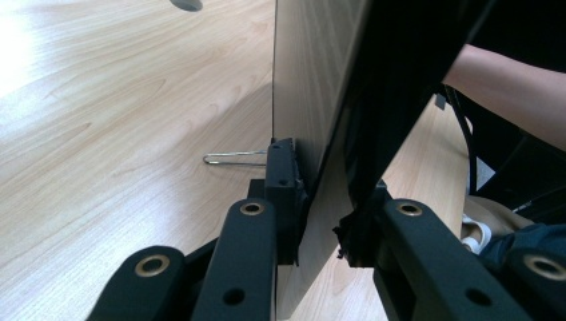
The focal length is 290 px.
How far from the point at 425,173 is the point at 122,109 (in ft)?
1.319

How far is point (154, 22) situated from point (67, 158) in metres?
0.229

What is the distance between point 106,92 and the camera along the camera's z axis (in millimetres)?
297

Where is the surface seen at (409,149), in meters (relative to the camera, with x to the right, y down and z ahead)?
(0.196, -0.017, 0.442)

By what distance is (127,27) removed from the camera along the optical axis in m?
0.360

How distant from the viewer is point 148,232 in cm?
23.9

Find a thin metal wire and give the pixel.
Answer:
(234, 158)

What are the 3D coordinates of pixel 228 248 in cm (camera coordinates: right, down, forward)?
(-1.1, 1.9, 6.2)

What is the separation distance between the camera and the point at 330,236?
0.280ft

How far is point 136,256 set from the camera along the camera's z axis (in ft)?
0.204

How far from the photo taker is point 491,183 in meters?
0.526

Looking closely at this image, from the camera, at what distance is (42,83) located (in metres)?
0.277

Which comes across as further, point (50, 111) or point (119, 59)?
point (119, 59)

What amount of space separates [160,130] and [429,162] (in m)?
0.381

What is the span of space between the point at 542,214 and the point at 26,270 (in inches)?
29.75

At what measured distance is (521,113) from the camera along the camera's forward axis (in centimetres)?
38.9

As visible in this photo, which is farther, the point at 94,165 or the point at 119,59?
the point at 119,59

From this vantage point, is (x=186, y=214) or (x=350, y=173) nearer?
(x=350, y=173)
